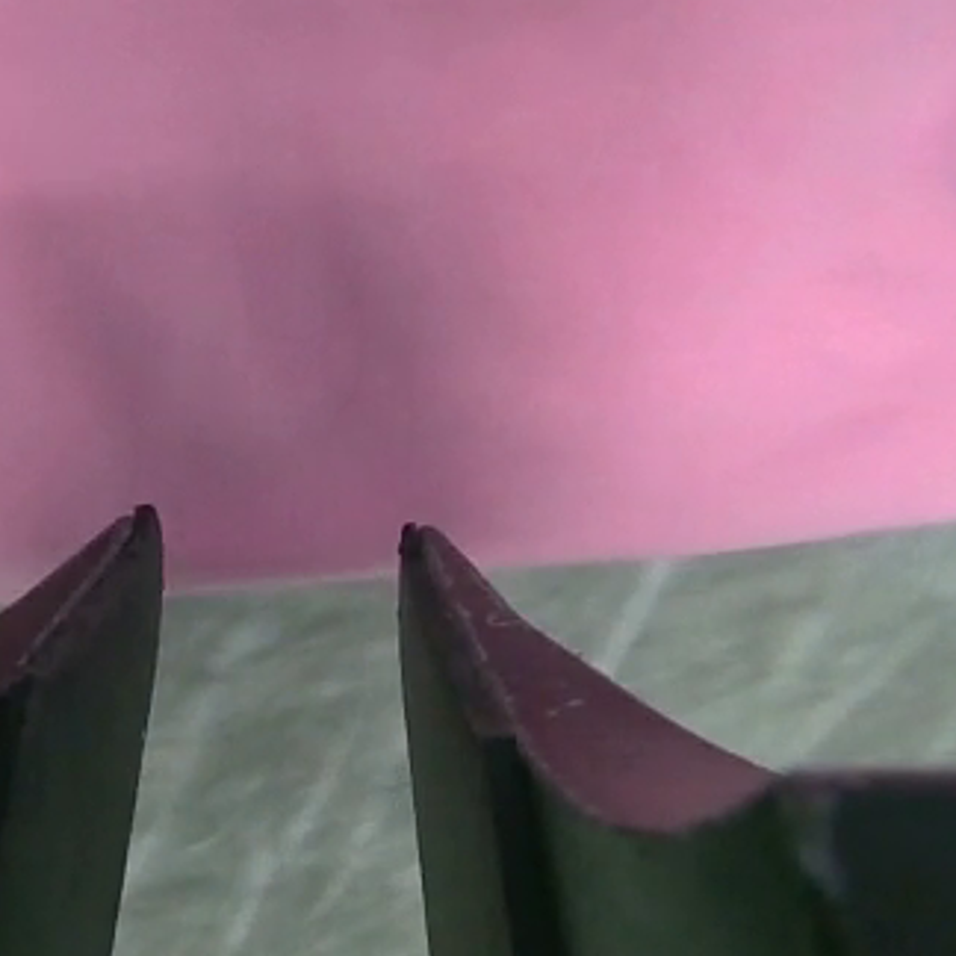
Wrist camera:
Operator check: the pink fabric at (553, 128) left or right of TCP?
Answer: right
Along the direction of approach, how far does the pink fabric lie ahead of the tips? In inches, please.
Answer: 2.2
